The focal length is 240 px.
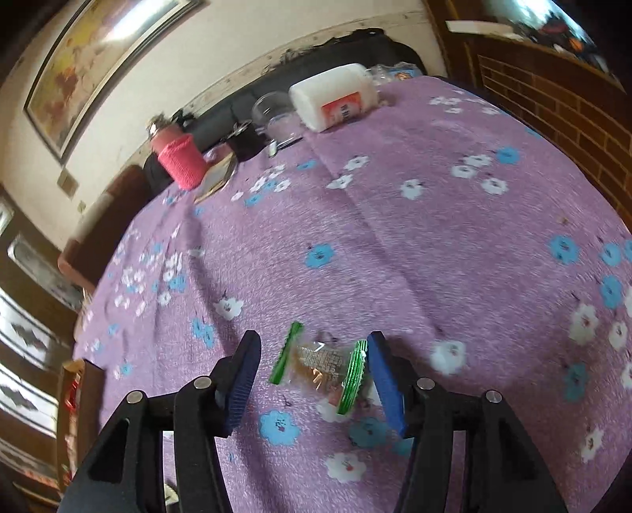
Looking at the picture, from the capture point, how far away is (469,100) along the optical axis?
207 millimetres

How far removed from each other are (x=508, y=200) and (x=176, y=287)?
1.052 feet

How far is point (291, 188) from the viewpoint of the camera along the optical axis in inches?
9.81

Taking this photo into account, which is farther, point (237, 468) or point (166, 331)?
point (166, 331)

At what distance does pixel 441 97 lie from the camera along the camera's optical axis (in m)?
0.238

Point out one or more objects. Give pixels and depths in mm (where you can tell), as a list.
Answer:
- purple flowered tablecloth (414,221): 155 mm
- crinkly clear snack packet (322,365)

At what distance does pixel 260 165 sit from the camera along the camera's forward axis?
33.2 centimetres

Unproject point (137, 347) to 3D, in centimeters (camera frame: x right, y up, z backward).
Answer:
(-20.4, -8.7, -22.0)

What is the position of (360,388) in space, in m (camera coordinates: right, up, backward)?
(0.025, -0.060, -0.114)

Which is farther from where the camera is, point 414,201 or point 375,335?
point 414,201

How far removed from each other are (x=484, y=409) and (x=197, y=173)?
52.1 cm

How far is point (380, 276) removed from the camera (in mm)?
146

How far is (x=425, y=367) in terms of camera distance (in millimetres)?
105

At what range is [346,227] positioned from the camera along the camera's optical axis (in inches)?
7.17

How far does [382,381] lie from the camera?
87 mm

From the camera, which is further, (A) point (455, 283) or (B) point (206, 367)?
(B) point (206, 367)

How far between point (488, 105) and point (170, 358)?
0.454 meters

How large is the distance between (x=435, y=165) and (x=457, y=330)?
0.463 ft
